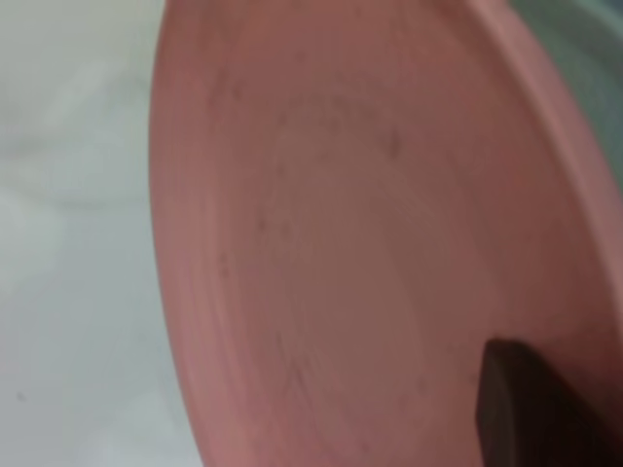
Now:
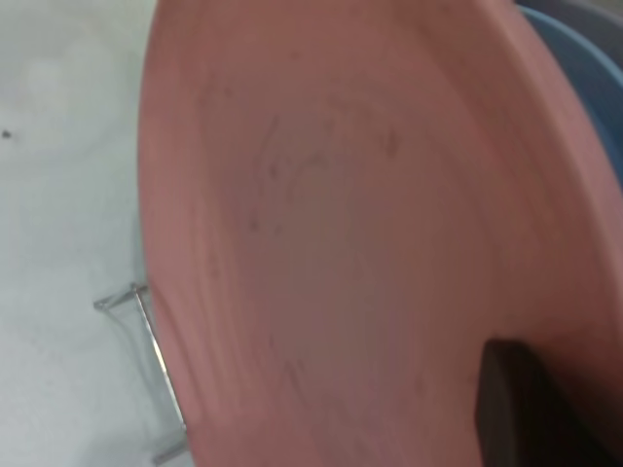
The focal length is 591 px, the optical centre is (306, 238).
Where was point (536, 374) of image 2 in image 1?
on the gripper
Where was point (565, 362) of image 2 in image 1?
on the gripper
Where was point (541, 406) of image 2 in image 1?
on the gripper
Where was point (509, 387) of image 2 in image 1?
on the gripper
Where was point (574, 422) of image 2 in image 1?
on the gripper
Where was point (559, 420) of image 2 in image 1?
on the gripper
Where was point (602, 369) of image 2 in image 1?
on the gripper
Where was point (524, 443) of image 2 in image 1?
on the gripper
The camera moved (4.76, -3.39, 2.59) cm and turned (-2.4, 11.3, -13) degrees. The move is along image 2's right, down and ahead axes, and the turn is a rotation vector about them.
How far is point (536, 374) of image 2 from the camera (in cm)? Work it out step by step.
Match in image 1: it moves with the camera, so can't triangulate
Estimated depth: about 10.8 cm
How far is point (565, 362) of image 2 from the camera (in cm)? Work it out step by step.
Match in image 1: it moves with the camera, so can't triangulate
Estimated depth: about 11.6 cm
